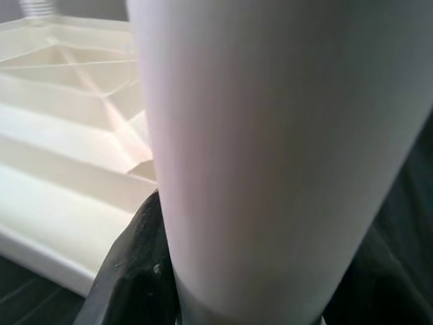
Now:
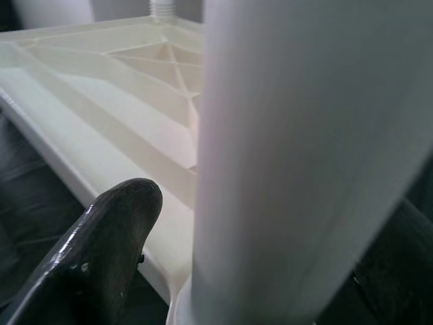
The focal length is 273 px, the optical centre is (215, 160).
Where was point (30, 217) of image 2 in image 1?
out of view
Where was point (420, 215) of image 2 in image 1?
on the gripper
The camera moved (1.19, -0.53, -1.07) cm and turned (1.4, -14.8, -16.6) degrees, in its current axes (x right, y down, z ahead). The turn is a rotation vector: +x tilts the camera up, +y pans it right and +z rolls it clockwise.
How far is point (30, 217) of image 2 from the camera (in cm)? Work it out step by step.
In image 1: out of view, so can't triangulate
Depth ≈ 17.6 cm
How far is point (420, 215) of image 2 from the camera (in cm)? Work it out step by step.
In image 1: it moves with the camera, so can't triangulate
Depth ≈ 6.5 cm
